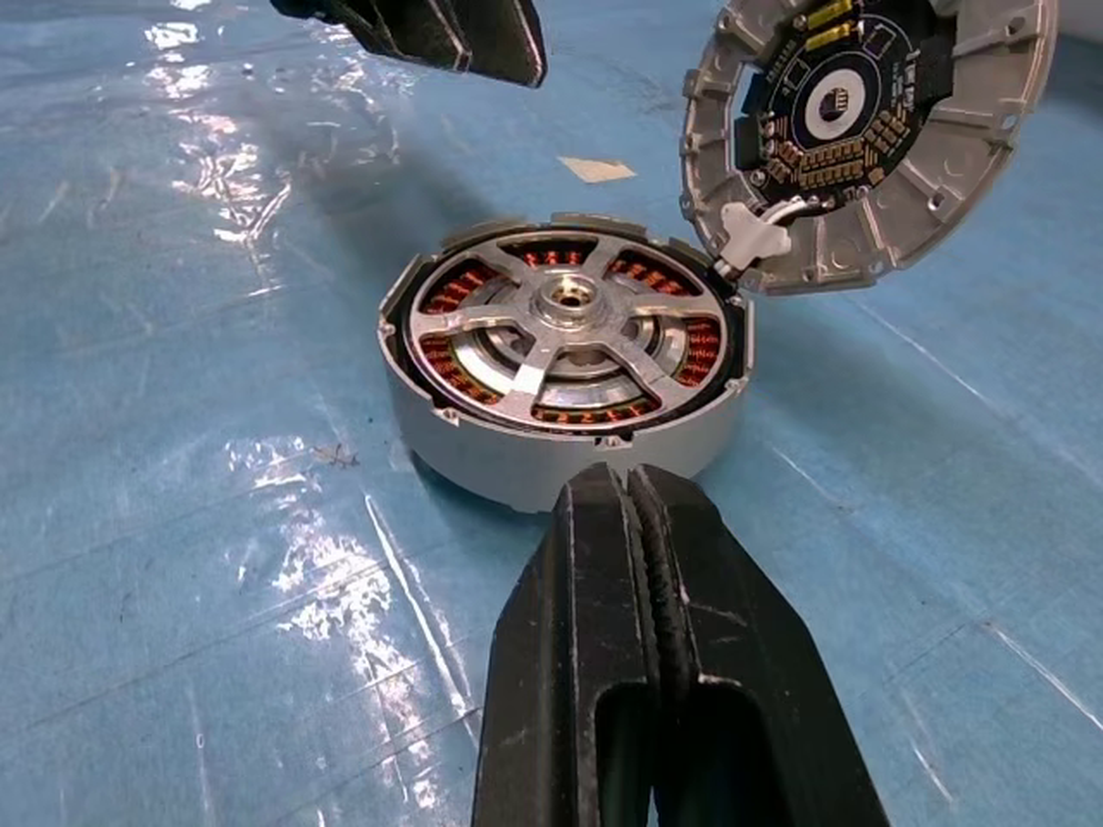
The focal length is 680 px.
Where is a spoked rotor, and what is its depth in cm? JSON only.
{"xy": [560, 326], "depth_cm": 16.4}
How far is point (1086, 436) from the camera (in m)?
0.193
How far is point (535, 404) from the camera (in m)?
0.150
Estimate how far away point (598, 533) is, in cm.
7.6
